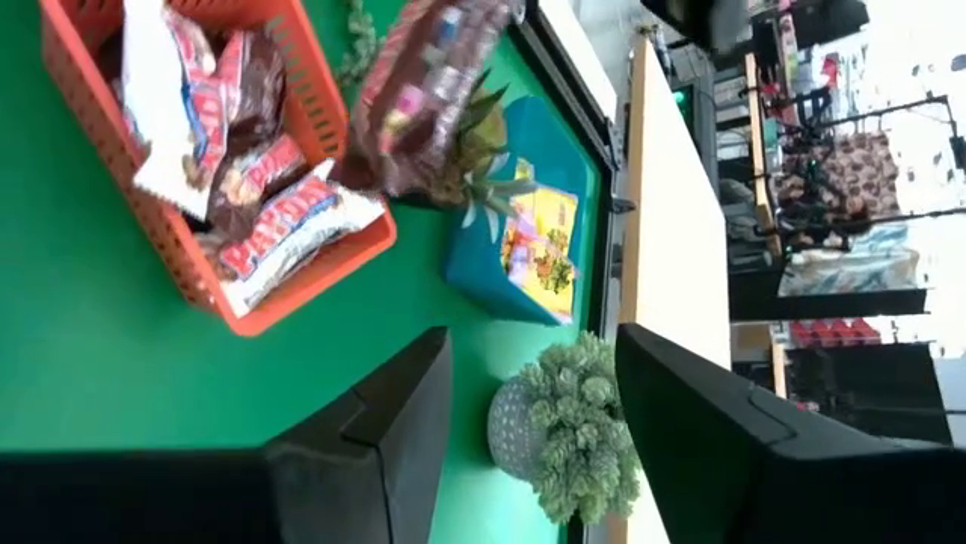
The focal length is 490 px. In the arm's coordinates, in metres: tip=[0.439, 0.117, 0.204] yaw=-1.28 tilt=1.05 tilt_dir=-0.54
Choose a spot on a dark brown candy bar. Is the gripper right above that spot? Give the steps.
Dark brown candy bar: pixel (257, 173)
Spot straight below the gripper: (158, 375)
Offset right in the picture ≈ 0.009 m
Offset up in the picture ≈ 0.093 m
Picture right, in the arm's axes = (cos(yaw), sin(yaw)) = (cos(-1.28), sin(-1.28)) = (0.287, -0.958)
Picture up, in the arm's axes = (-sin(yaw), cos(yaw)) = (0.958, 0.287)
Move = offset right * picture right + offset up * picture up = 0.009 * (0.287, -0.958) + 0.093 * (0.958, 0.287) = (0.092, 0.018) m
Target = tip + move = (0.439, 0.117) + (0.092, 0.018) = (0.531, 0.135) m
Length of the move = sqrt(0.092^2 + 0.018^2) = 0.094 m
Lined up (within 0.02 m)? 0.094 >= 0.02, so no
